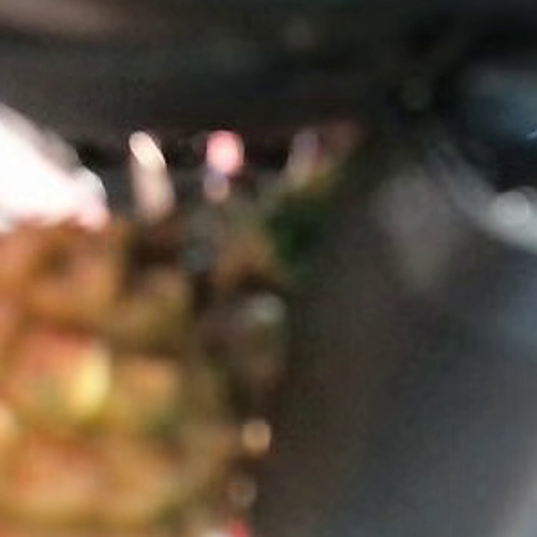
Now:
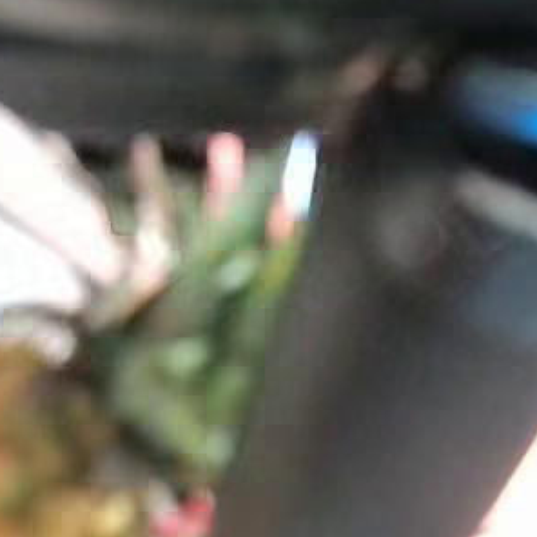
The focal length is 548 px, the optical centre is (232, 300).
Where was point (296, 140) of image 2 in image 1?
on the gripper
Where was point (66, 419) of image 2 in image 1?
moved
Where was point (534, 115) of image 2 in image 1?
moved
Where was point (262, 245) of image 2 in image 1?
out of view
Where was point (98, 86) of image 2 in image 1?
on the gripper
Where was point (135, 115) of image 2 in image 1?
on the gripper
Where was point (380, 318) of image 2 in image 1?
on the gripper
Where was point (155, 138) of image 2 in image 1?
on the gripper
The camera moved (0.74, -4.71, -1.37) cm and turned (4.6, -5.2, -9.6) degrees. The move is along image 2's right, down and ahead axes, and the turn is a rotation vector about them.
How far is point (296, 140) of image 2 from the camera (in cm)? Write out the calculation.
Same point in image 1: it moves with the camera, so can't triangulate
Depth by eye ≈ 7.3 cm
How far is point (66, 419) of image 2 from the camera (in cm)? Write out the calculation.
Same point in image 1: it moved, so can't triangulate
Depth by eye ≈ 12.5 cm
